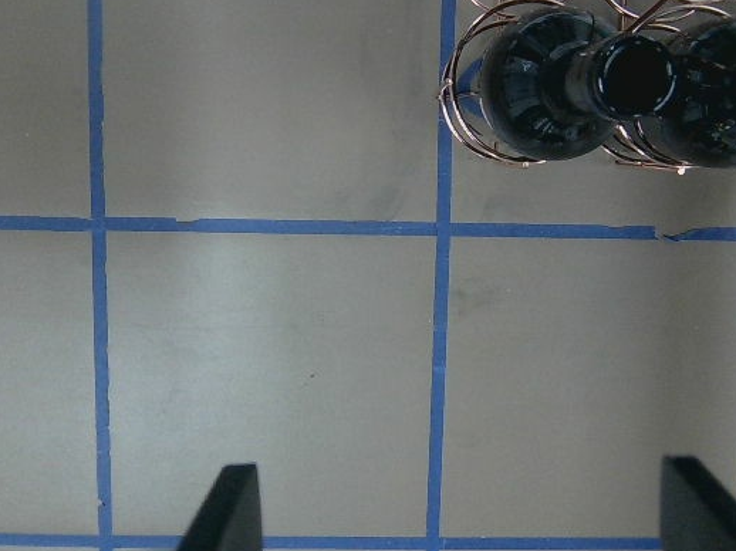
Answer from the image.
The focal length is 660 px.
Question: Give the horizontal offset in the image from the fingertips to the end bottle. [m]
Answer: right: 0.05

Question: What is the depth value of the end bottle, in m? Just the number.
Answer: 0.27

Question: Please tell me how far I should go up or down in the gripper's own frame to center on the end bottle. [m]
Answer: up: 0.11

